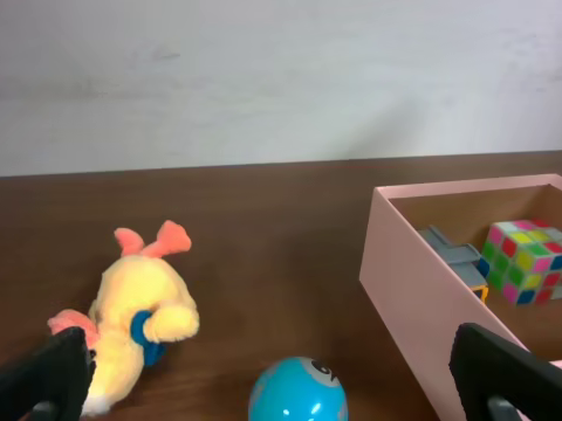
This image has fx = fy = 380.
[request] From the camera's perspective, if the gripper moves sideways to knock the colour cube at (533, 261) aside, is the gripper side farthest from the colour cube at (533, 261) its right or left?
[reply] left
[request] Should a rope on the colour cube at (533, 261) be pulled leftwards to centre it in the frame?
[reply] yes
